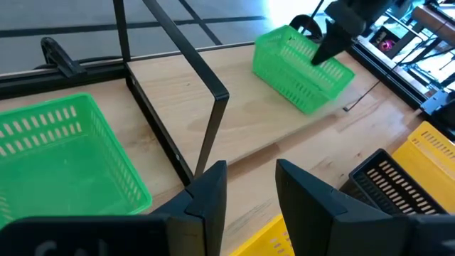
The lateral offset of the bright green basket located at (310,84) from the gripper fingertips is 111mm right.
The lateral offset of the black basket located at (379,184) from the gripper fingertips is 245mm right.
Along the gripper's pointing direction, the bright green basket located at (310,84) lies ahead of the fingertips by 255mm.
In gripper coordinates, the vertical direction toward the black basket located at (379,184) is down.
